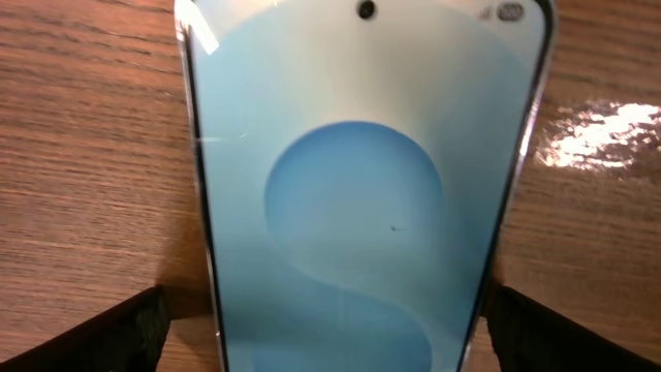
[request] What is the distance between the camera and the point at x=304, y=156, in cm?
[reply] About 8.0cm
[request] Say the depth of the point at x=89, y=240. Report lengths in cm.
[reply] About 9.2cm
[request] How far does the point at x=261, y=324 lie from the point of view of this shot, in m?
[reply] About 0.100m
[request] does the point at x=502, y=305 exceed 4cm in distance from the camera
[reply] Yep
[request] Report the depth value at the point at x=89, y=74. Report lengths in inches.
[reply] About 3.0in
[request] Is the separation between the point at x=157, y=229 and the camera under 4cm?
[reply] Nope
